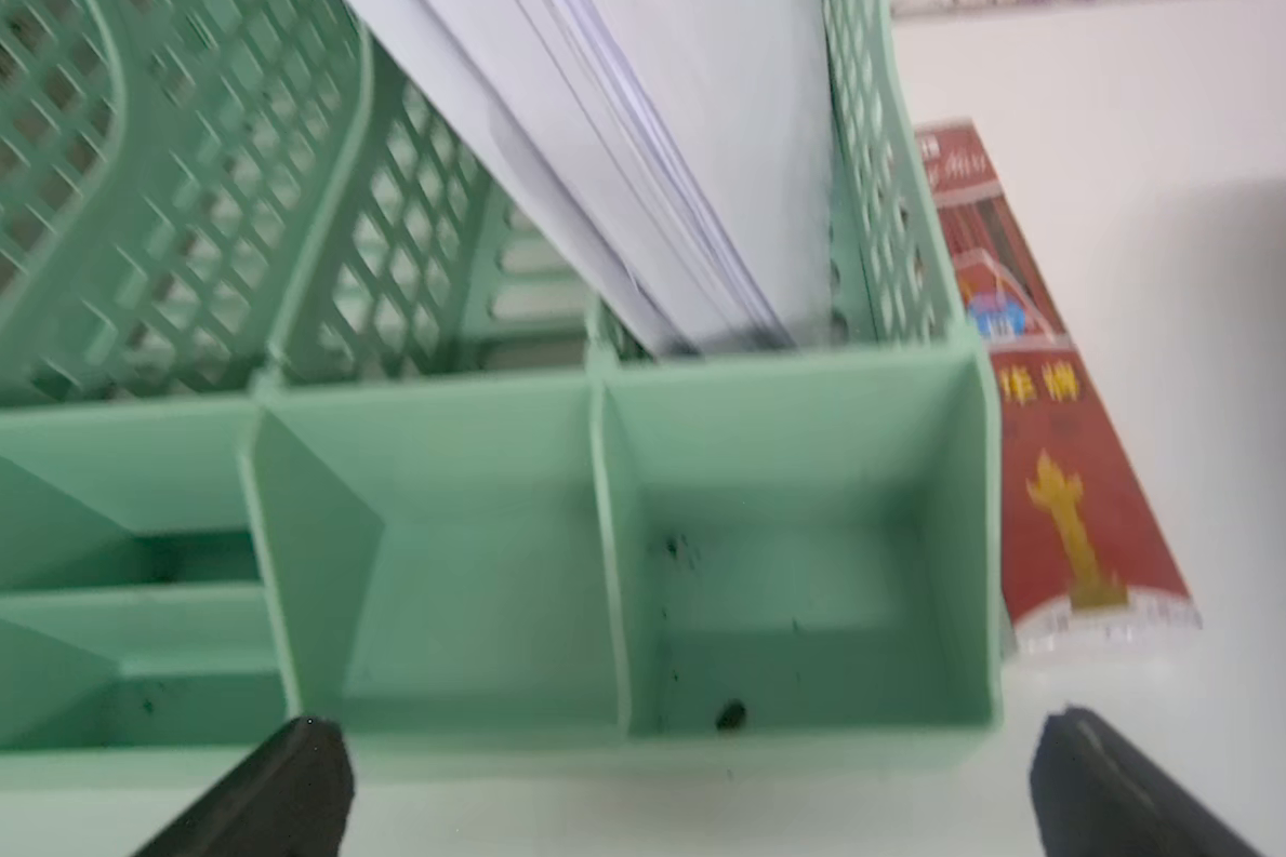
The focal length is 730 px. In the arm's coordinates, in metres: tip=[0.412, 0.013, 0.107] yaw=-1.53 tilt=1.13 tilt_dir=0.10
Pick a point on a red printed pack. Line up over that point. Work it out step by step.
Red printed pack: at (1090, 579)
Where the gripper would land: (746, 835)
Offset right in the picture ≈ 0.096 m
Offset up in the picture ≈ 0.052 m
Picture right, in the arm's axes = (cos(yaw), sin(yaw)) = (cos(-1.53), sin(-1.53)) = (0.041, -0.999)
Picture up, in the arm's axes = (-sin(yaw), cos(yaw)) = (0.999, 0.041)
Move = offset right × picture right + offset up × picture up = 0.096 × (0.041, -0.999) + 0.052 × (0.999, 0.041) = (0.056, -0.094) m
Target = tip + move = (0.412, 0.013) + (0.056, -0.094) = (0.468, -0.081) m
Length of the move = √(0.056² + (-0.094)²) = 0.109 m
Lined up before moving (within 0.02 m)? 0.109 ≥ 0.02, so no
